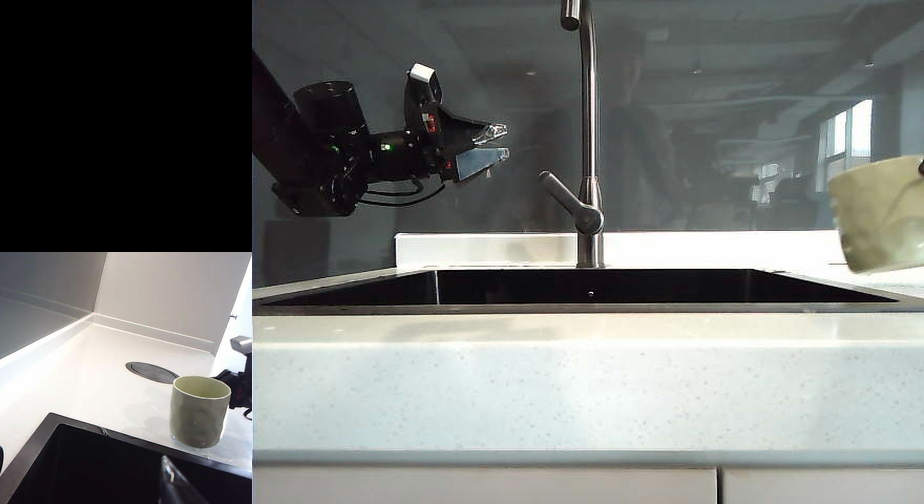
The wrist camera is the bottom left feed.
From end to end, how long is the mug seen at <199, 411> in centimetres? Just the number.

12

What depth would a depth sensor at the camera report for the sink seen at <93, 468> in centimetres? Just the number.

47

